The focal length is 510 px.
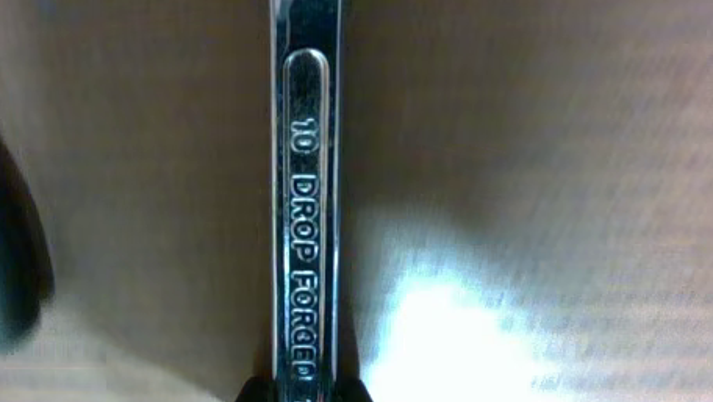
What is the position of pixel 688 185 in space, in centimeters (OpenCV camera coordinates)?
(5.2, -0.2, 8.5)

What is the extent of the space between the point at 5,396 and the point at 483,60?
10.4cm

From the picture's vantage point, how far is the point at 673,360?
0.096 m

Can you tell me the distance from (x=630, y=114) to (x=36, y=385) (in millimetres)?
112

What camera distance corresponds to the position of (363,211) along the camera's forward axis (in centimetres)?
8.2

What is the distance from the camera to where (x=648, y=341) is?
94 millimetres

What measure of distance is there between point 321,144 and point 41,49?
4.3 cm

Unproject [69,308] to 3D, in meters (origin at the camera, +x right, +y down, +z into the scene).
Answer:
(-0.051, 0.019, 0.084)

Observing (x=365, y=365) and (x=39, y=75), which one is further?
(x=365, y=365)

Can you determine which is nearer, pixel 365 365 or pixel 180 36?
pixel 180 36

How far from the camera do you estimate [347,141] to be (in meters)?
0.078

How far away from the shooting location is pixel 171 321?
8.6 cm

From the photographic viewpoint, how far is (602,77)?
0.078 metres

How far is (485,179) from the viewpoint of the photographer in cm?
8.2

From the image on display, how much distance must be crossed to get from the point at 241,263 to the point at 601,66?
62 millimetres

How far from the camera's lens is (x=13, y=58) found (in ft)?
0.230

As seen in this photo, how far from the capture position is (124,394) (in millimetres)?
91

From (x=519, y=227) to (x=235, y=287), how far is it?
0.158ft

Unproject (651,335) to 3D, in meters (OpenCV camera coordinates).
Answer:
(0.052, 0.024, 0.094)
